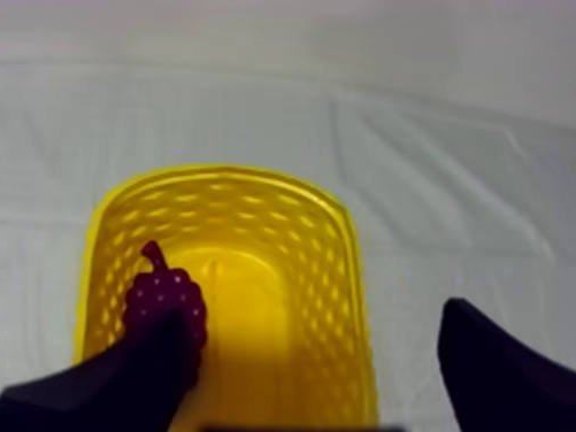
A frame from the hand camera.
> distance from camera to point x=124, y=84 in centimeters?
~47.4 cm.
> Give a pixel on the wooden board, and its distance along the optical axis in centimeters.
Wooden board not visible.
